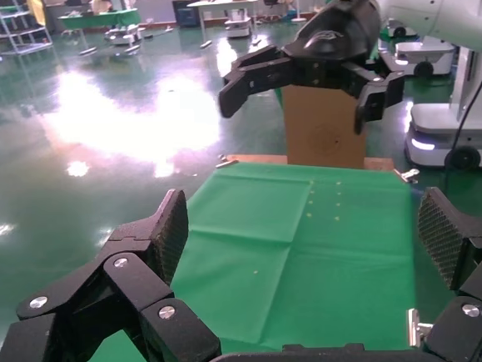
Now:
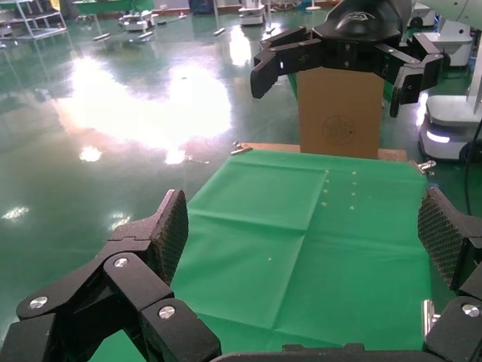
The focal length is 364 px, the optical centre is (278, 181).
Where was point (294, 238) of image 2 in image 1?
[279, 251]
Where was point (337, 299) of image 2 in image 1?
[323, 310]
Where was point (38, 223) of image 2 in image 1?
[24, 241]
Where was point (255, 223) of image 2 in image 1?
[241, 236]
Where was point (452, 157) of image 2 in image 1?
[438, 163]
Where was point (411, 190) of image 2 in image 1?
[395, 199]
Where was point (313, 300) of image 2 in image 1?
[299, 312]
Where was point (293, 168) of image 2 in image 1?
[279, 179]
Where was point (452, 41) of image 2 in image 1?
[434, 50]
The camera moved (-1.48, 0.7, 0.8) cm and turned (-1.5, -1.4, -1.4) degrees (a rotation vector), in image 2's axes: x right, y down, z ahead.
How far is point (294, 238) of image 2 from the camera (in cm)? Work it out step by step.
Match in image 1: (279, 251)
Lens distortion: small
Without the rotation = (279, 251) rotated by (1.5, 1.4, 1.4) degrees = (286, 241)
Disparity in x = 286 - 294 = -8 px, too small to triangulate
Estimated depth ≈ 79.1 cm
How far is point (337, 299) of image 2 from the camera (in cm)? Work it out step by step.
Match in image 1: (323, 310)
Lens distortion: small
Without the rotation = (323, 310) rotated by (1.5, 1.4, 1.4) degrees = (329, 301)
Disparity in x = 329 - 337 = -8 px, too small to triangulate
Estimated depth ≈ 66.4 cm
